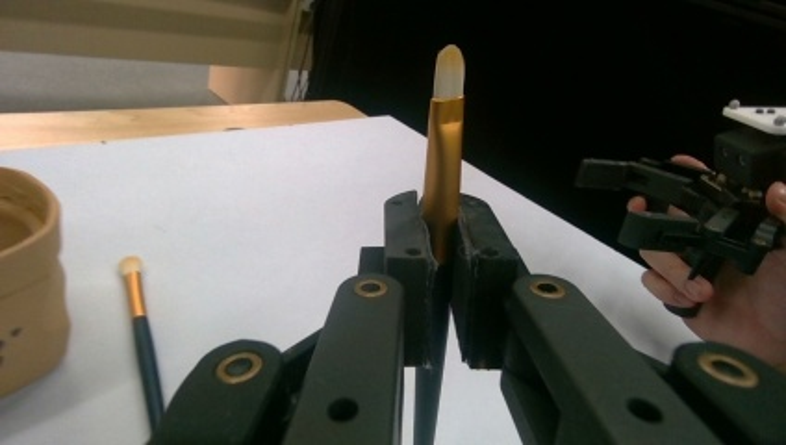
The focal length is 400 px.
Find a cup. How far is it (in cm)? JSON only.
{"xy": [23, 279], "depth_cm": 14.4}
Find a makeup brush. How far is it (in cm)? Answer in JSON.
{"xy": [442, 139], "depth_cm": 8.9}
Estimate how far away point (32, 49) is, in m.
1.165
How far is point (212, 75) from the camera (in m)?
2.120
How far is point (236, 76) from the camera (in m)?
1.959
